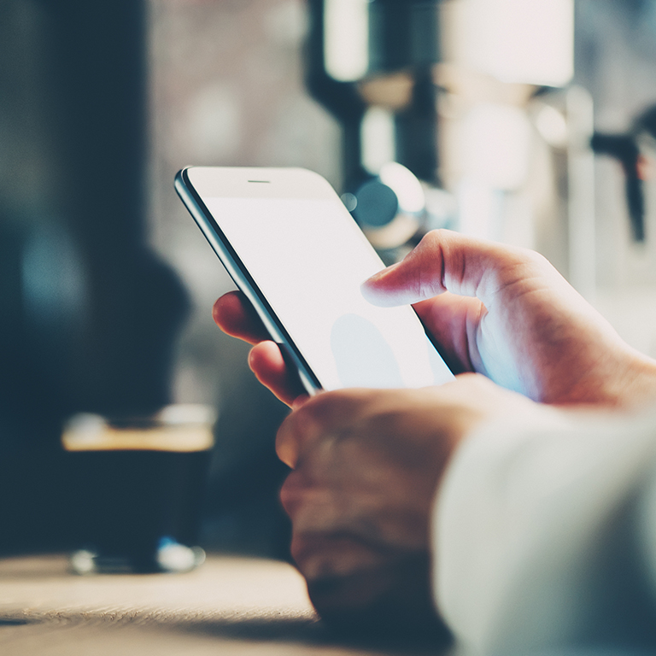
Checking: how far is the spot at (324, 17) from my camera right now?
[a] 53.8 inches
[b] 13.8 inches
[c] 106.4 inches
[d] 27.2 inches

d

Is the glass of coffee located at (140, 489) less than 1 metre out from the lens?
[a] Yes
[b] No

a

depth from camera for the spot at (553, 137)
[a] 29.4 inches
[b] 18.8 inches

a

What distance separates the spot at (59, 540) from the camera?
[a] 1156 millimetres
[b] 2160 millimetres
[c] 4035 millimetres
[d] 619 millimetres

d

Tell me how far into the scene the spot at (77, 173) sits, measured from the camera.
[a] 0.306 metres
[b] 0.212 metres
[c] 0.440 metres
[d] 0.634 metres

d

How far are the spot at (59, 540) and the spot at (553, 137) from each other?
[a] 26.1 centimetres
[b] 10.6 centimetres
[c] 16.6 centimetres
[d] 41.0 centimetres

d

